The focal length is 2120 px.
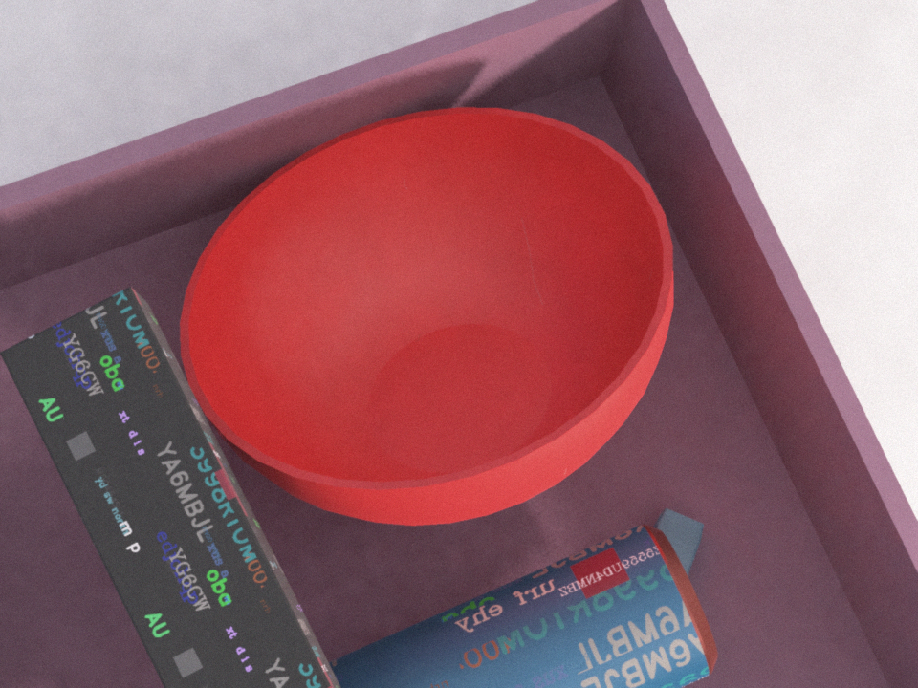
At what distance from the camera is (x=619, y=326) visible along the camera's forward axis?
2.355 ft

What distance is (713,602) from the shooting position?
2.431 ft

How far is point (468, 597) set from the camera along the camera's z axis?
28.83 inches

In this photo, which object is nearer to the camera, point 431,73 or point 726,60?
point 431,73

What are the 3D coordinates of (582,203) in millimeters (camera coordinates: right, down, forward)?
(43, -49, 733)

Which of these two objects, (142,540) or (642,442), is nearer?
(142,540)

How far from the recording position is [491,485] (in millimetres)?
641

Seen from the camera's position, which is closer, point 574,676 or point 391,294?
point 574,676

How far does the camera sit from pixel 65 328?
2.094 ft

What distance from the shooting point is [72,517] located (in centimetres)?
72.6

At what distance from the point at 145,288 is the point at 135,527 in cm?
14.4

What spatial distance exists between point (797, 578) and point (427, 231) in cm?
17.9

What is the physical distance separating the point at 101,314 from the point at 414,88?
15.2 cm

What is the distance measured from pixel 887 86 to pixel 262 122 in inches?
10.03

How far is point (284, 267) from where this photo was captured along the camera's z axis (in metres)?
0.74

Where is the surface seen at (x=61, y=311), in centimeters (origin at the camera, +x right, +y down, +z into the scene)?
(-14.0, -1.2, 74.7)

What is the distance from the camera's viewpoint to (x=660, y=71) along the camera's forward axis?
28.87 inches
